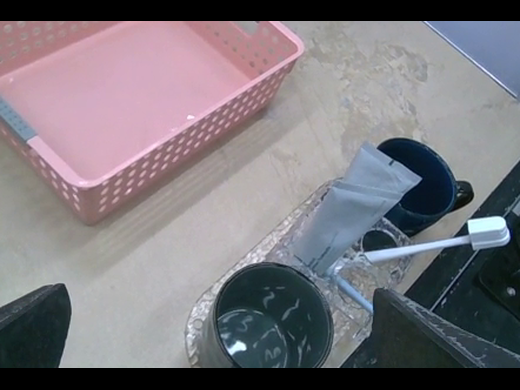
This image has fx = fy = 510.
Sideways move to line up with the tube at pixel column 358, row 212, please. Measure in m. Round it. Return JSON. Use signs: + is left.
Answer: {"left_m": -0.09}
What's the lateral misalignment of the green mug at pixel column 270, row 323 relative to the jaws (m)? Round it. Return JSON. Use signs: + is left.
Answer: {"left_m": -0.03}
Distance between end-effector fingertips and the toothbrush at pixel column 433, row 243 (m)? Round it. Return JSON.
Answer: {"result_m": 0.31}
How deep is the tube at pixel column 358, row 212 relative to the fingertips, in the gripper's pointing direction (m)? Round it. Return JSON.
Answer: {"result_m": 0.15}
